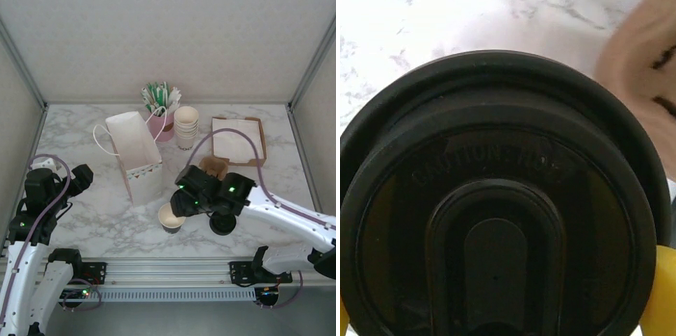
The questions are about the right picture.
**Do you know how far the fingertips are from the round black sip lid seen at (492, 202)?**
2.3 cm

